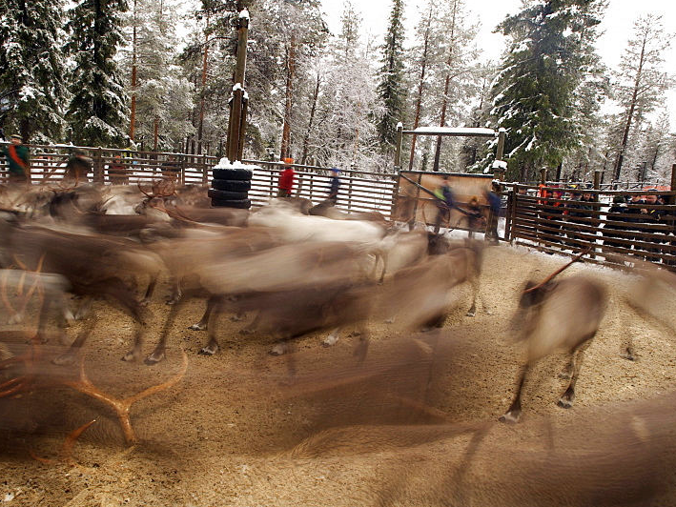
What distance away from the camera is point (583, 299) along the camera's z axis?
2.92m

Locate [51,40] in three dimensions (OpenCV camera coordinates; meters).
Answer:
(-13.53, -10.02, 19.85)

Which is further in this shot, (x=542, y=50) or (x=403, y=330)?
(x=542, y=50)

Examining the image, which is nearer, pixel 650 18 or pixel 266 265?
pixel 266 265

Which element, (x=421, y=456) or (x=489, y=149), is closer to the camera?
(x=421, y=456)

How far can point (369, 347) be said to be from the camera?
335cm

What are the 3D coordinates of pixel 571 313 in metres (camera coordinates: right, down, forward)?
(1.47, 0.38, 2.90)

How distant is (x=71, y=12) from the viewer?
21.4m

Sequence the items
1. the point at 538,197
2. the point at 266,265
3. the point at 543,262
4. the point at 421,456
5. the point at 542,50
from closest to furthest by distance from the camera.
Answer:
1. the point at 421,456
2. the point at 266,265
3. the point at 543,262
4. the point at 538,197
5. the point at 542,50

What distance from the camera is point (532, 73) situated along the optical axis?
82.5 ft

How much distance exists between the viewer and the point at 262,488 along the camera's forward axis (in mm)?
2048

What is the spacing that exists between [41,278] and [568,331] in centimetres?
337

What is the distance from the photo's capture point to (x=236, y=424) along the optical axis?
2.51 m

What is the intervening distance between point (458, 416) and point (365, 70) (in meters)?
33.9

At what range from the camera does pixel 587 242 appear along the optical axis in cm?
1052

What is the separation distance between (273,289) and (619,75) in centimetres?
5024

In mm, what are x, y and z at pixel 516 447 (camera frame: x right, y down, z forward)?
(1015, 1119, 2582)

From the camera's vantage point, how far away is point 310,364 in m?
3.20

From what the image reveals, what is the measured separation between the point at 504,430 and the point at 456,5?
44226 millimetres

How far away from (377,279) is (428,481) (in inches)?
58.2

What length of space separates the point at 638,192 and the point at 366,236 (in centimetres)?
745

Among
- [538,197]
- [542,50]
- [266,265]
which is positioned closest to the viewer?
[266,265]

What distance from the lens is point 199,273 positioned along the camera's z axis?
295 cm
